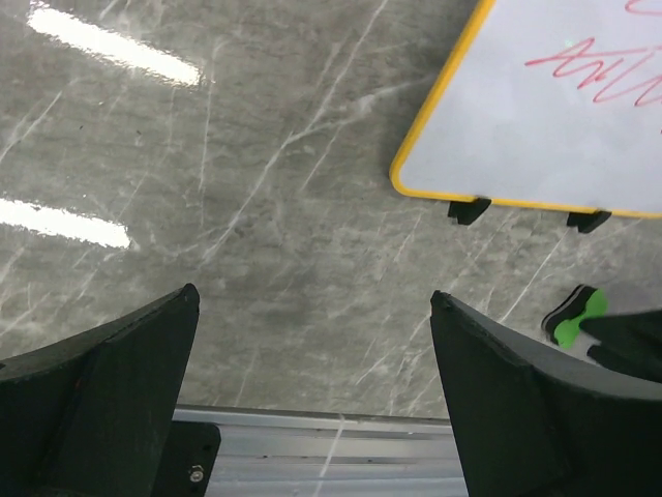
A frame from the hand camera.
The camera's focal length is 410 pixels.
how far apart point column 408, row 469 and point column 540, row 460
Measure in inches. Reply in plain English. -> I get 15.8 inches.
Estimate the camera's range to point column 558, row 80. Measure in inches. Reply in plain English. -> I'd say 9.9 inches.
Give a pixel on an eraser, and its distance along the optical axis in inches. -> column 575, row 316, 16.8 inches
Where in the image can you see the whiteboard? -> column 538, row 134
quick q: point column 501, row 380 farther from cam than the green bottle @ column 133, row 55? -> I can't spot any green bottle.
